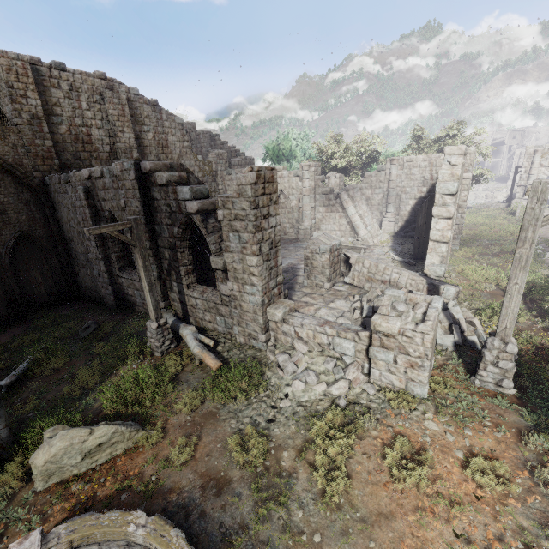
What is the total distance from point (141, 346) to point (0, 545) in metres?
6.00

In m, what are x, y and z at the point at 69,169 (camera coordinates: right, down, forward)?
(-12.62, -6.45, 16.86)

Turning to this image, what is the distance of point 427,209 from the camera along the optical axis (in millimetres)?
14930

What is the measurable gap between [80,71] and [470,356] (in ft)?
79.6

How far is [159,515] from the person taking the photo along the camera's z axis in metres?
4.36

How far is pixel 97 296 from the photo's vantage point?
54.3 feet

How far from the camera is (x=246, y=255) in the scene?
27.2 feet

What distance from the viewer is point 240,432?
6199mm

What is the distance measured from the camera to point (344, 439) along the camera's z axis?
546 centimetres

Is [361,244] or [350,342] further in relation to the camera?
[361,244]

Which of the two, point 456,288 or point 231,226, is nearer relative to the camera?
point 231,226

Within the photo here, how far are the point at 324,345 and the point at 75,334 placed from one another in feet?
37.7

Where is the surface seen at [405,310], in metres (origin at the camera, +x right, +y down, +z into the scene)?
(3.28, 0.91, 6.88)

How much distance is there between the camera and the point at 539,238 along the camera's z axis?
1786 centimetres

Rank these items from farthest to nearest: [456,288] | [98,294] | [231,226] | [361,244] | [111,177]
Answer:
[361,244] → [98,294] → [111,177] → [456,288] → [231,226]

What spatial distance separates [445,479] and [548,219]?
5311 millimetres

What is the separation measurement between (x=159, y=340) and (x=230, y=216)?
5053 mm

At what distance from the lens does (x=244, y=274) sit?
859 cm

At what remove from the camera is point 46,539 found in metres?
4.16

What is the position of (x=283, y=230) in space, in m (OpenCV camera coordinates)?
(0.82, -4.02, 25.00)

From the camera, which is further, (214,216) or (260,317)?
(214,216)

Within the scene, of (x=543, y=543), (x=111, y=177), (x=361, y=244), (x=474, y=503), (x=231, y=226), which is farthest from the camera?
(x=361, y=244)

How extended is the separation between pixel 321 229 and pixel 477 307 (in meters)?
13.7
